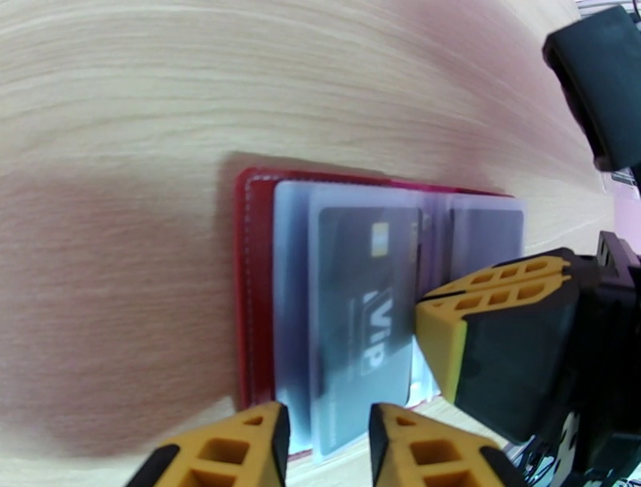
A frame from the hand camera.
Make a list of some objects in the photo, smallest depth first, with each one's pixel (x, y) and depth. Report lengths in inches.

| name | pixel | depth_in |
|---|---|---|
| red card holder | [255, 187] | 3.8 |
| grey VIP card | [364, 266] | 4.4 |

